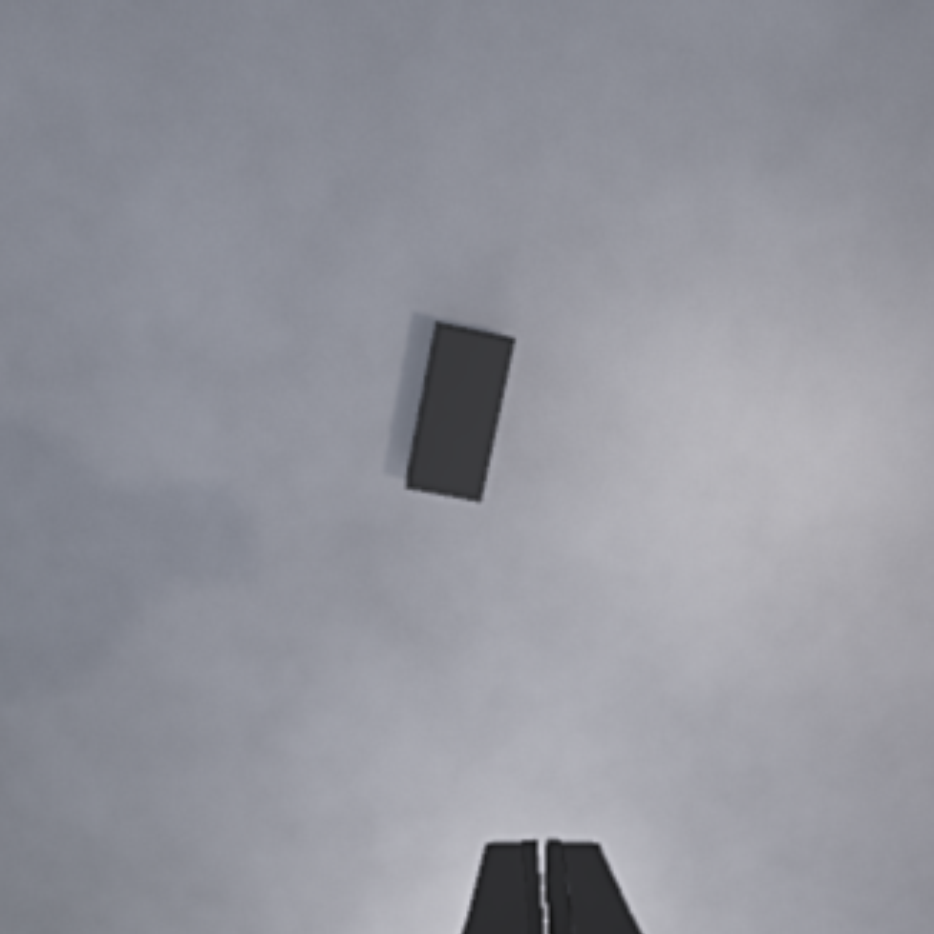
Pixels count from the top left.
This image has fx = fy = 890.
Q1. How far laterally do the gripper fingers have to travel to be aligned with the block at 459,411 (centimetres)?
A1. left: 1.3 cm

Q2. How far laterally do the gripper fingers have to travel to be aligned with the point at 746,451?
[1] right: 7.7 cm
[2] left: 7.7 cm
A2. [1]

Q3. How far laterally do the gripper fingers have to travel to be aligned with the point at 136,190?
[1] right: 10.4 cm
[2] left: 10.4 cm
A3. [2]

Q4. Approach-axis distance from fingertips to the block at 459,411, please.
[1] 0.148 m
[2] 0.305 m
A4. [1]

